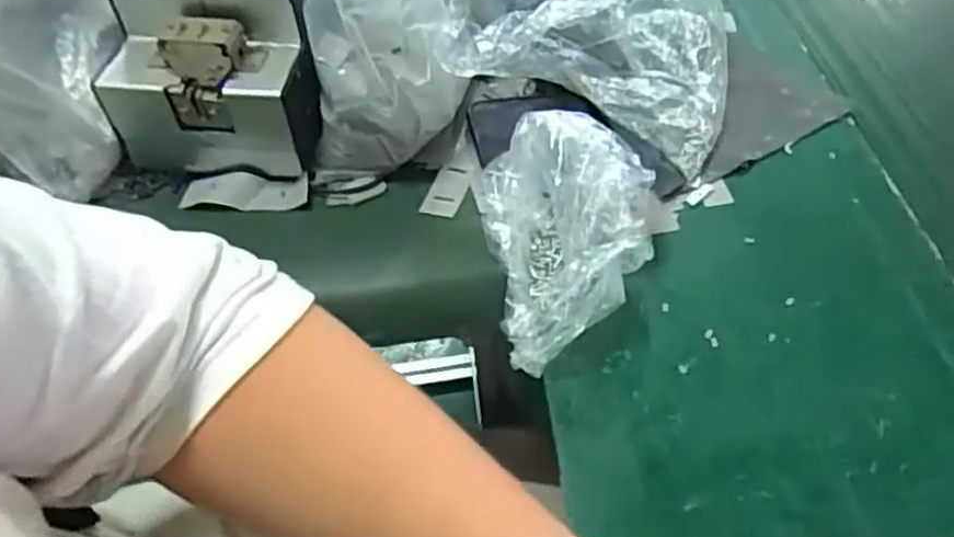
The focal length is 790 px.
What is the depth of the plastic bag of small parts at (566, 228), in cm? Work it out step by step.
Endpoints: (543, 110), (542, 374)
Actual size: about 16.8 cm
Size in the image = sqrt((543 - 542)^2 + (374 - 110)^2) = 264 px
Distance = focal length * actual size / size in the image = 790 * 16.8 / 264 = 50.3 cm
